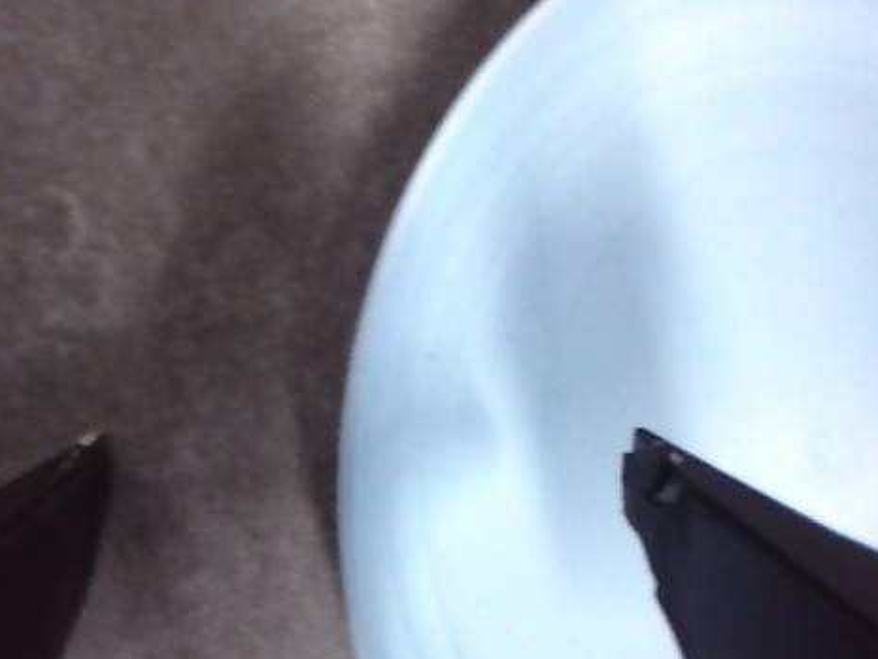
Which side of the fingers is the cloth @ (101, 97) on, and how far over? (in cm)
4.4cm to the left
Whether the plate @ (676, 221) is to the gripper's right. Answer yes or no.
yes
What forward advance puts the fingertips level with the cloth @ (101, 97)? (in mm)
roughly 29mm
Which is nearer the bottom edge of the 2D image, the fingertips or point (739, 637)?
point (739, 637)
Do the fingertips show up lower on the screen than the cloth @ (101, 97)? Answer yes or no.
yes
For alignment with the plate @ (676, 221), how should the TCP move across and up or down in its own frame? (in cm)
5.7cm to the right, 2.8cm up
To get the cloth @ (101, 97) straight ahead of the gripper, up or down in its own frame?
up
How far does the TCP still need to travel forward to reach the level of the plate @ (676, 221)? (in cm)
roughly 3.8cm
